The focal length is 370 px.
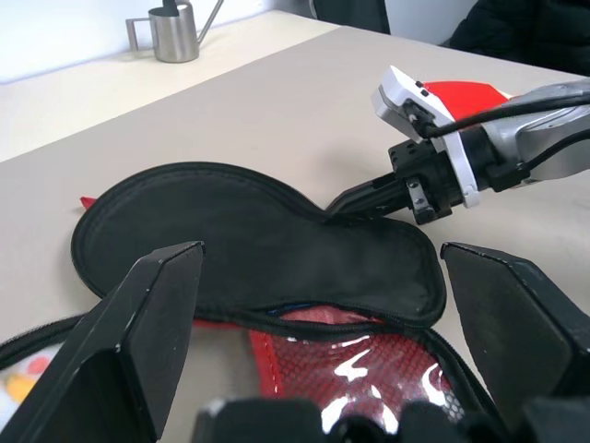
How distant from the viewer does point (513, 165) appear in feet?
0.80

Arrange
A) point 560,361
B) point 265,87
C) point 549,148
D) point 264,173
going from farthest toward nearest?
point 265,87 → point 264,173 → point 549,148 → point 560,361

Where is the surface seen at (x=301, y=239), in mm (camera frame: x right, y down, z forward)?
(6, 13, 299)

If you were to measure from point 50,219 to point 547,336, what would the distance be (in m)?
0.35

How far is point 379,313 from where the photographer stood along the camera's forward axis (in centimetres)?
23.7

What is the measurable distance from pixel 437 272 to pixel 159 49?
584mm

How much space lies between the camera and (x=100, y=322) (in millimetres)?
63

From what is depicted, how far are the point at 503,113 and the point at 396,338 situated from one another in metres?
0.15

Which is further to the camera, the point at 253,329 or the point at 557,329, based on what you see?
the point at 253,329

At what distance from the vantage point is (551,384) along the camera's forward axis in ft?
0.21

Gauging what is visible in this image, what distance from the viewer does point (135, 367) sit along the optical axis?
0.200 ft

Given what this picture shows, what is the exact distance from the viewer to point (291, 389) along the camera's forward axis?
0.20m

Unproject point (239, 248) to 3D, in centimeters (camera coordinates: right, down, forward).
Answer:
(-4.3, 1.9, 28.7)

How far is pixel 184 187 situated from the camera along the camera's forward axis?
0.33 meters

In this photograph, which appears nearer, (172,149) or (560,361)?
(560,361)

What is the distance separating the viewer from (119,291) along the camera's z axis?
69mm

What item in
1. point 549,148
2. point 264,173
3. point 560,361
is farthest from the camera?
point 264,173

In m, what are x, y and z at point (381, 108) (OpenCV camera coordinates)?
(0.063, -0.085, 0.265)

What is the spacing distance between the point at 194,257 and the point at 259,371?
14.3cm

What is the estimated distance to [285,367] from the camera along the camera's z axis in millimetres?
213

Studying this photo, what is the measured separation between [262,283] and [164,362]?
0.19m

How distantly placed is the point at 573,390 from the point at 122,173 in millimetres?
381
